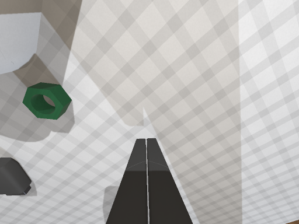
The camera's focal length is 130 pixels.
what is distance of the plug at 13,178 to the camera roughly 10.4 cm
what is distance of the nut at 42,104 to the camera roughly 8.1 cm
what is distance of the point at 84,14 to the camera roughly 6.3 cm
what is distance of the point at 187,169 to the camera roughly 12.2 cm
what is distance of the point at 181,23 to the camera roughly 6.6 cm
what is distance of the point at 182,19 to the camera roughly 6.5 cm
